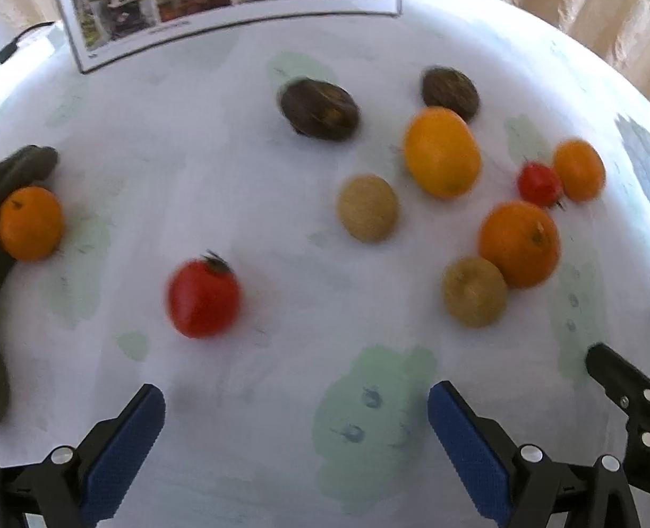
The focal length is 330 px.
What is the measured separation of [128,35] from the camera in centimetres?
18.9

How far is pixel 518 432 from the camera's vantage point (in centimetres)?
10.6

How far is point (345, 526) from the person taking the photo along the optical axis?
0.089m

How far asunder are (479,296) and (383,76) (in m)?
0.157

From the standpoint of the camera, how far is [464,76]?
161mm

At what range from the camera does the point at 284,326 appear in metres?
0.119

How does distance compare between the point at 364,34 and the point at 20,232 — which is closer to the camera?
the point at 20,232

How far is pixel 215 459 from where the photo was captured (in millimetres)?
97

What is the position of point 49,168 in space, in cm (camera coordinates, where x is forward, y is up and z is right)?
(14.1, 6.4, -16.5)

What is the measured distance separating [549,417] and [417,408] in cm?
6.8

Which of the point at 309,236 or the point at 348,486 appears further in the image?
the point at 309,236

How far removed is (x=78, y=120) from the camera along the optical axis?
16.6 cm

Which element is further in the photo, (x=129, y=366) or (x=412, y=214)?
(x=412, y=214)

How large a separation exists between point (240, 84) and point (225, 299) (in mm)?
144

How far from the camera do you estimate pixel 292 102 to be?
13.6cm

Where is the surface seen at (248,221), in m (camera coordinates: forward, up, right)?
(0.136, 0.019, -0.032)

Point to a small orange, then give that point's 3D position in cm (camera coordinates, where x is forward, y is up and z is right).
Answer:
[30, 224], at (10.8, 2.3, -13.9)

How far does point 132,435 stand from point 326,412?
0.217ft
